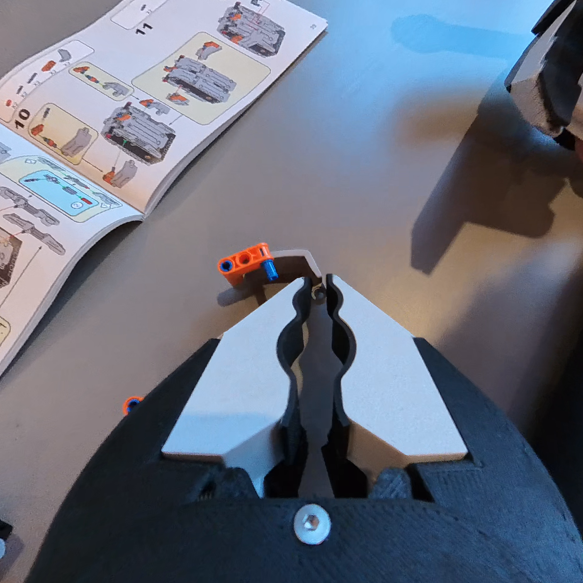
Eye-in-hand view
The vector from the orange connector at (242,262) to the open instruction booklet at (131,97) has a length of fourteen centimetres.
In camera coordinates, the grey table at (352,137) has a depth of nineteen centimetres.
Seen from the camera, the orange connector at (242,262) lies at a depth of fourteen centimetres.
The range from the camera to the open instruction booklet at (131,97) is twenty centimetres.
Point (48,186) is at a depth of eighteen centimetres.
